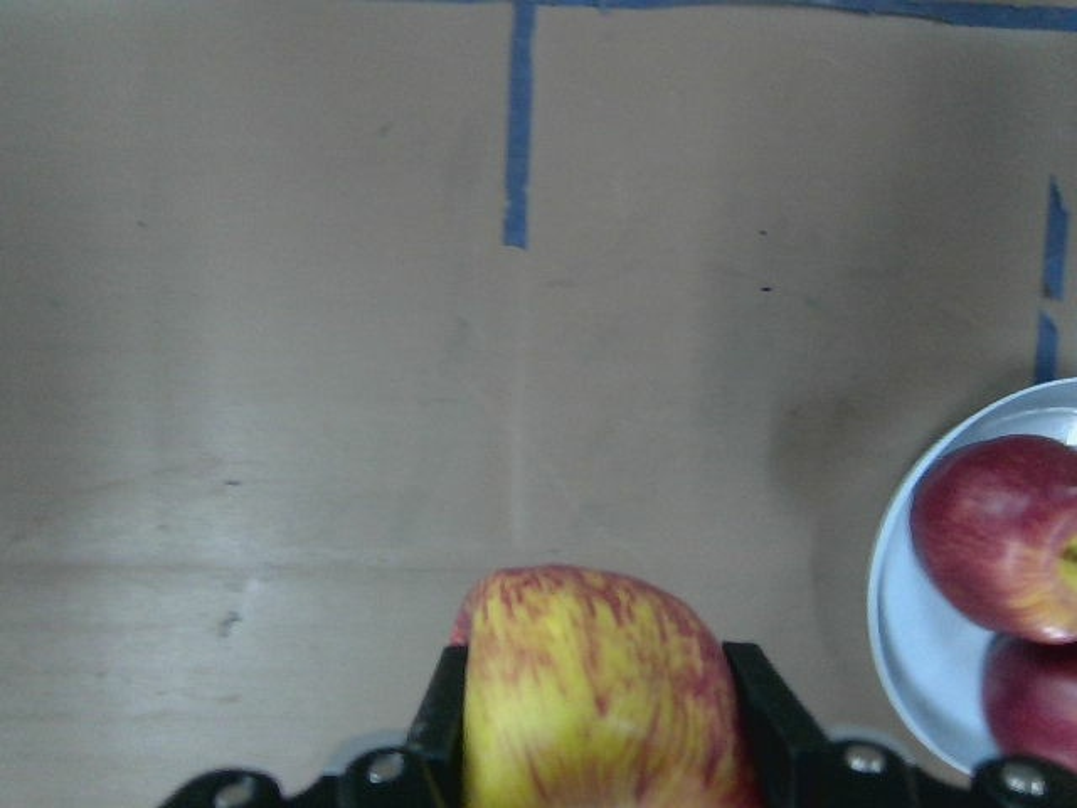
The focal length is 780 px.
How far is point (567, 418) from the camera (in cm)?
33.4
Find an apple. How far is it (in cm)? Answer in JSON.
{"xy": [599, 697], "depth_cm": 12.1}
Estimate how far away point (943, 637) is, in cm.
34.8
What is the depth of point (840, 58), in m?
0.33
